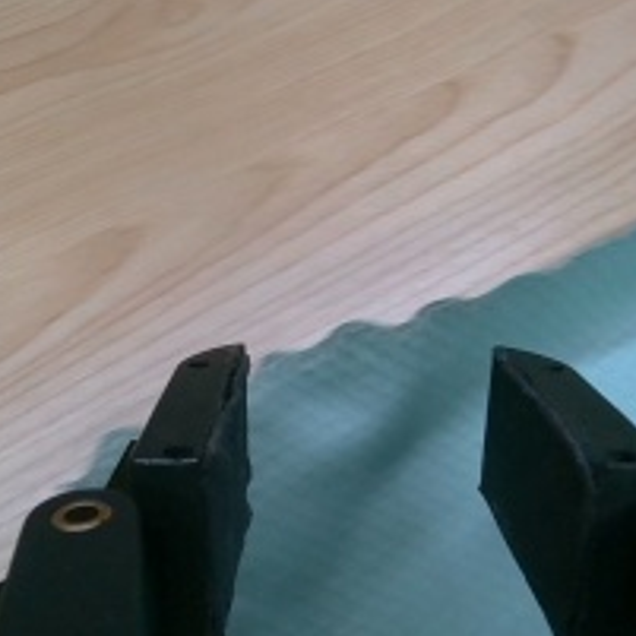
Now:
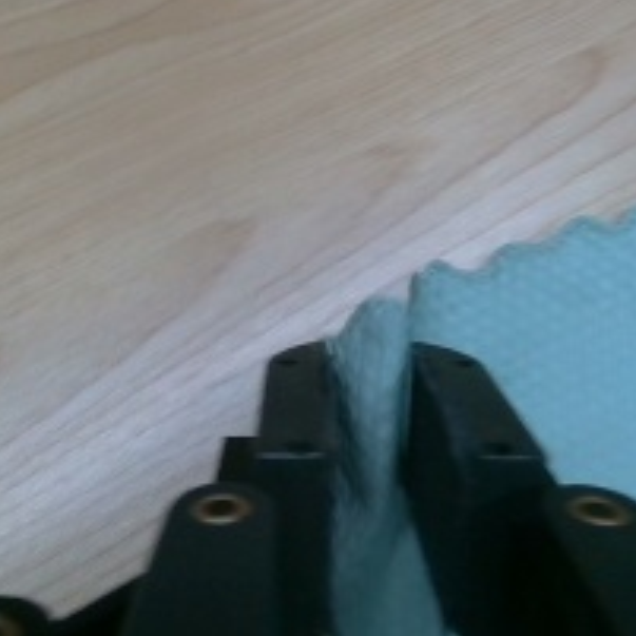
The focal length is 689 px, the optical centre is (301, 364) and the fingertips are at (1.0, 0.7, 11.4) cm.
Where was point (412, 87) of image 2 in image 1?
[292, 113]
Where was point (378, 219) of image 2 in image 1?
[254, 225]
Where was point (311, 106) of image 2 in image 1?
[203, 129]
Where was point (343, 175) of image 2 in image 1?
[226, 188]
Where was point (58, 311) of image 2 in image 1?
out of view
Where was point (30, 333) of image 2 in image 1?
out of view
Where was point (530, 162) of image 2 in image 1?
[390, 177]
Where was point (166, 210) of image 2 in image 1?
[69, 218]
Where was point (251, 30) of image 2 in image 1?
[155, 64]
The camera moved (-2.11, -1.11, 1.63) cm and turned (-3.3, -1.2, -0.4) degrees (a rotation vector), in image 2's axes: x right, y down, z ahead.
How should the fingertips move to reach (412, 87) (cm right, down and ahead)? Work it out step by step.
In image 1: (292, 113)
Lens distortion: small
With the camera's turn undone = (292, 113) rotated by (3.3, 1.2, 0.4) degrees = (308, 67)
Disparity in x = 308 - 412 = -104 px
Pixels from centre = 308 - 301 = 7 px
Depth = (focal length × move right - pixels from centre × move ahead) / disparity = (689 × (-2.11) - 7 × 1.63) / (-104) = (-1453.79 - 11.41) / (-104) = -1465.2 / (-104) = 14.1 cm
Right of the camera = (x - centre x) × depth / focal length = (412 - 301) × 14.1 / 689 = 2.3 cm
Down from the camera = (y - centre y) × depth / focal length = (87 - 364) × 14.1 / 689 = -5.7 cm
Offset = (right, down, depth) - fingertips = (2.3, -5.7, 14.1) - (1.0, 0.7, 11.4) = (1.3, -6.4, 2.7) cm
Between the fingers? no
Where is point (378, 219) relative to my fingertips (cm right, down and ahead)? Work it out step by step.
In image 1: (254, 225)
Lens distortion: small
With the camera's turn undone = (254, 225) rotated by (3.3, 1.2, 0.4) degrees = (269, 183)
Disparity in x = 269 - 378 = -109 px
Pixels from centre = 269 - 301 = -32 px
Depth = (focal length × move right - pixels from centre × move ahead) / disparity = (689 × (-2.11) - (-32) × 1.63) / (-109) = (-1453.79 - (-52.16)) / (-109) = -1401.63 / (-109) = 12.9 cm
Right of the camera = (x - centre x) × depth / focal length = (378 - 301) × 12.9 / 689 = 1.4 cm
Down from the camera = (y - centre y) × depth / focal length = (219 - 364) × 12.9 / 689 = -2.7 cm
Offset = (right, down, depth) - fingertips = (1.4, -2.7, 12.9) - (1.0, 0.7, 11.4) = (0.4, -3.4, 1.5) cm
Between the fingers? no
